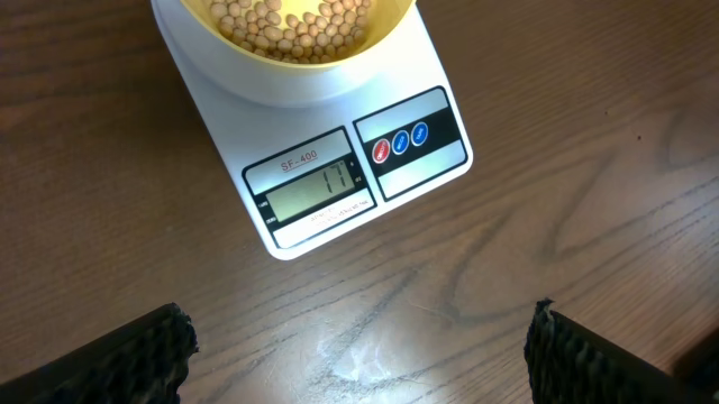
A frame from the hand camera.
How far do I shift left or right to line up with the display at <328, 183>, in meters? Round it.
Left: 0.02 metres
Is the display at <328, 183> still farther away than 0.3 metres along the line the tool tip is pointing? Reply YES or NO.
NO
